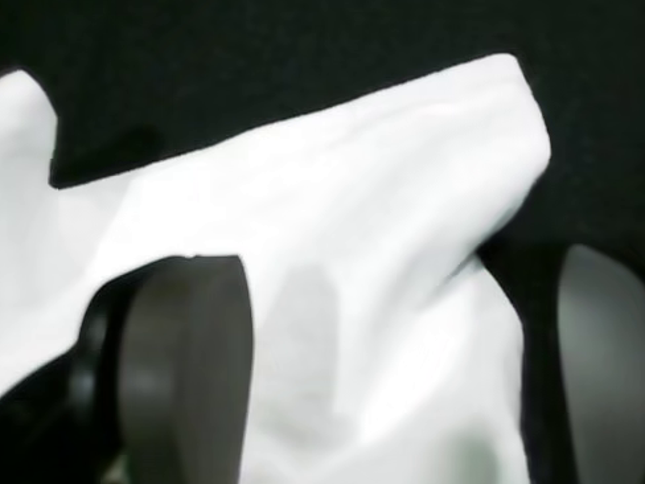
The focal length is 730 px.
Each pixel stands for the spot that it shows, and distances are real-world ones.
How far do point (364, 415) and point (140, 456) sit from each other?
77mm

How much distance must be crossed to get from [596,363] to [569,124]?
11.5 cm

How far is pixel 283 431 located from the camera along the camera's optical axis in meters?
0.146

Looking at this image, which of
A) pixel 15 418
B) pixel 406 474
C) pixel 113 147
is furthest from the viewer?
pixel 113 147

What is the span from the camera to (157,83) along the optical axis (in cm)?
20.3

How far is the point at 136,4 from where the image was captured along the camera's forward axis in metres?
0.212

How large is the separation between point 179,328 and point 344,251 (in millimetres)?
83

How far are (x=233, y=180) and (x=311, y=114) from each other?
0.030m

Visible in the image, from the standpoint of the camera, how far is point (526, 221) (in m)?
0.180

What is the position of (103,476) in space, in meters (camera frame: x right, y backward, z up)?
(-0.023, -0.078, -0.025)

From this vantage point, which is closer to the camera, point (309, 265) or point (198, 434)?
point (198, 434)

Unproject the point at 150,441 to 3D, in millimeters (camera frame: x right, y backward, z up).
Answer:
(-18, -76, -21)

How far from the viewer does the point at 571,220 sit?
0.587 feet

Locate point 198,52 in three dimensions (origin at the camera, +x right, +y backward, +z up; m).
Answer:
(-0.032, -0.205, 0.051)

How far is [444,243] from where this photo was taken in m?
0.155

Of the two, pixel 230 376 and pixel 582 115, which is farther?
pixel 582 115

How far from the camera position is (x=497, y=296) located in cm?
16.1

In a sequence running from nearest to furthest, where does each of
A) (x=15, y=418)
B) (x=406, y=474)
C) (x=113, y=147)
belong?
(x=15, y=418), (x=406, y=474), (x=113, y=147)

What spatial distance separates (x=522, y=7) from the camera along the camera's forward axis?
201 mm

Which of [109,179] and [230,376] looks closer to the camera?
[230,376]

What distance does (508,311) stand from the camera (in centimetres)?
16.0

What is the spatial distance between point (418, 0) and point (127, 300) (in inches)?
5.94

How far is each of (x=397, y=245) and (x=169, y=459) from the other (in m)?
0.087
